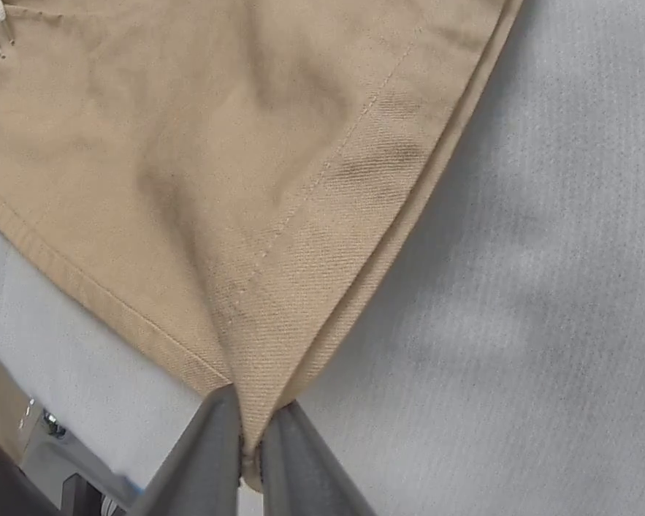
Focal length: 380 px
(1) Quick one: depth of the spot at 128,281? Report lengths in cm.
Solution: 15.3 centimetres
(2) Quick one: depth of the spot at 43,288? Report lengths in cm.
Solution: 20.6 centimetres
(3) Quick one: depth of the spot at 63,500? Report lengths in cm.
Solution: 43.0 centimetres
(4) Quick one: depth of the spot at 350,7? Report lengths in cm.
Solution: 12.7 centimetres
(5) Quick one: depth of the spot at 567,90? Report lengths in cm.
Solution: 11.5 centimetres
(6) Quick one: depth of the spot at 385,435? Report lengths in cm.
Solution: 13.9 centimetres
